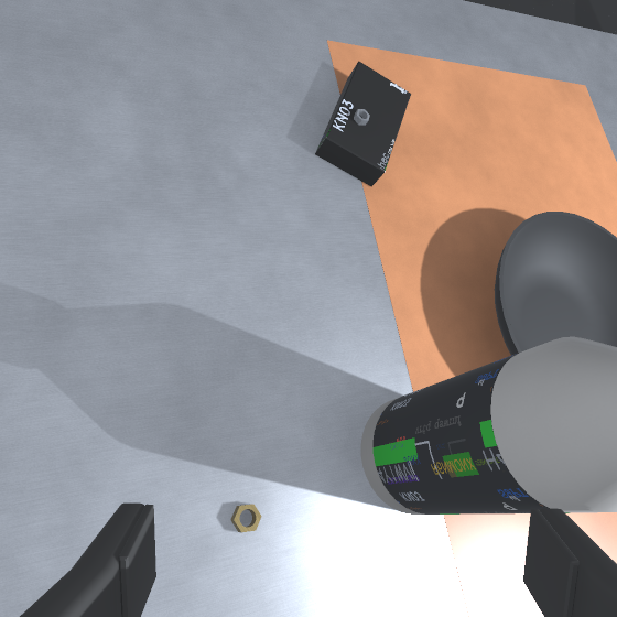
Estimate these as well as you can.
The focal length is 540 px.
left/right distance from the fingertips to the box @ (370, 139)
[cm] Right: 4.1 cm.
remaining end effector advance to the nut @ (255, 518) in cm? 15.0 cm.
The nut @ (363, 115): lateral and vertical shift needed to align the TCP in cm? Right: 3.6 cm, up: 13.1 cm.
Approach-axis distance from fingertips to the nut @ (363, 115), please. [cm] 29.8 cm.
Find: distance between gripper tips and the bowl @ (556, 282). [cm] 37.2 cm.
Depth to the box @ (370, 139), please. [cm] 37.7 cm.
